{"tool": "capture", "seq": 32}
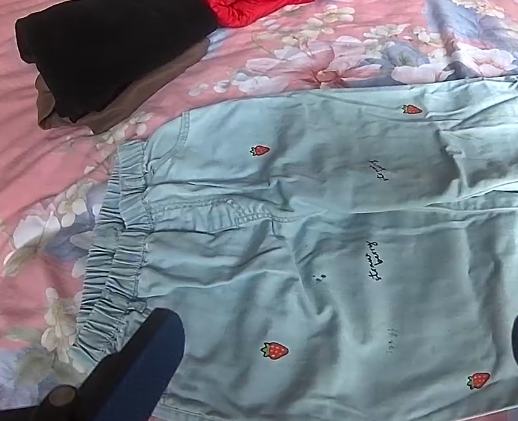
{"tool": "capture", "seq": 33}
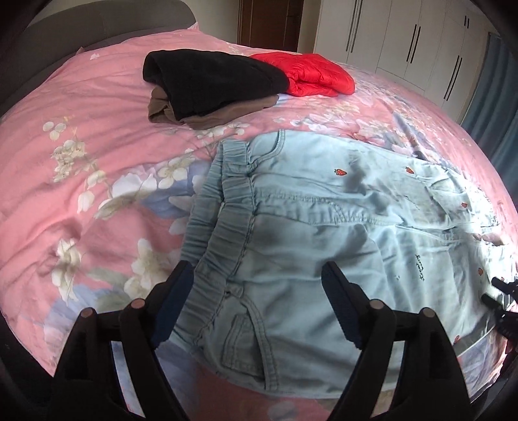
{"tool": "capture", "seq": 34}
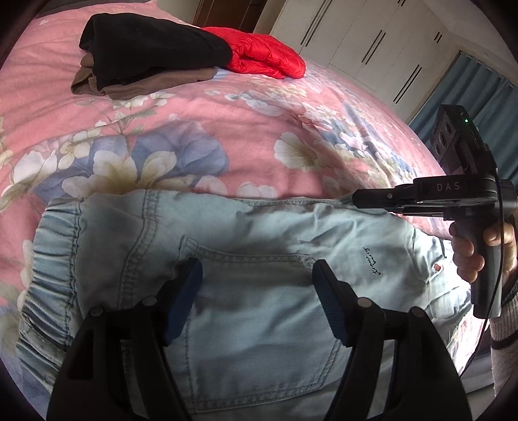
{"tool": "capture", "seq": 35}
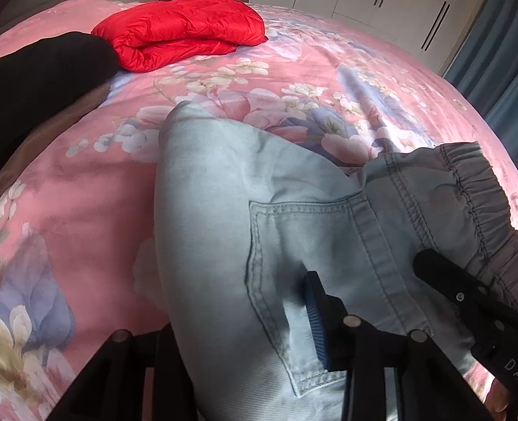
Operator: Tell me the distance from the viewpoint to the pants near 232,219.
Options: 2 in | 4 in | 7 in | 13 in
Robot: 4 in
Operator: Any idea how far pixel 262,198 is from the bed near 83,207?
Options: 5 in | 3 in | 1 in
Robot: 5 in
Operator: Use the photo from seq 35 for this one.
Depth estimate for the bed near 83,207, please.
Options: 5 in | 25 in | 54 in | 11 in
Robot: 5 in
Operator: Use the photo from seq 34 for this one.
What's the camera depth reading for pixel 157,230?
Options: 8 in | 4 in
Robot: 4 in
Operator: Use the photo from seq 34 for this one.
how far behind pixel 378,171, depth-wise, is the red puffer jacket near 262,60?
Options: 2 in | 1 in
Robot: 2 in
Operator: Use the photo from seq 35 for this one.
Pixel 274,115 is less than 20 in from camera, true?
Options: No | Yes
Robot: Yes
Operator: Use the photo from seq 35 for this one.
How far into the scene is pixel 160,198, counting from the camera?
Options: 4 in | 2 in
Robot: 4 in
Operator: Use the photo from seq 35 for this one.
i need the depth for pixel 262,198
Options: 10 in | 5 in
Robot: 5 in
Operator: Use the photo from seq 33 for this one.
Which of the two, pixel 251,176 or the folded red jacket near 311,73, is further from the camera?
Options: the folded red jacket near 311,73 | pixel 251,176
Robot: the folded red jacket near 311,73
